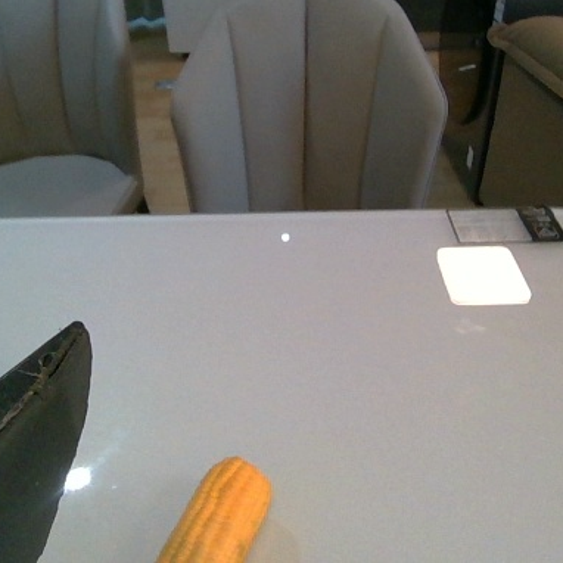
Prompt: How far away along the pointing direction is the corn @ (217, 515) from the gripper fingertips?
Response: 0.150 meters.

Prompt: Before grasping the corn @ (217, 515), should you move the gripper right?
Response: No.

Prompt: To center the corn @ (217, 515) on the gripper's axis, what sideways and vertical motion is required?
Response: 0.050 meters left; 0.281 meters down.

